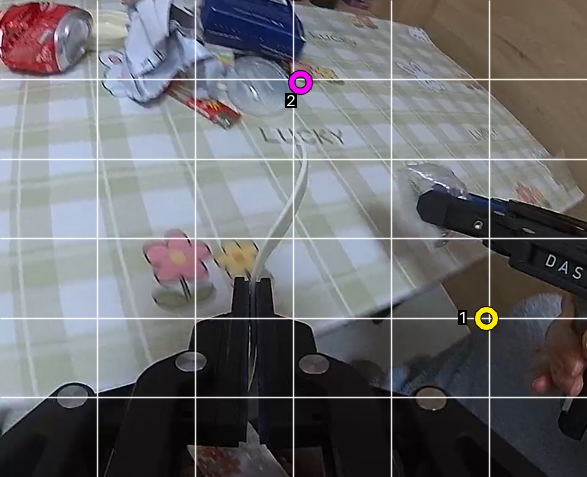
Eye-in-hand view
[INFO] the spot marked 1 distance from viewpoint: 0.893 metres
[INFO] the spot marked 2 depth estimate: 0.419 metres
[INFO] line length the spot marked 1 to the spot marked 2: 0.792 metres
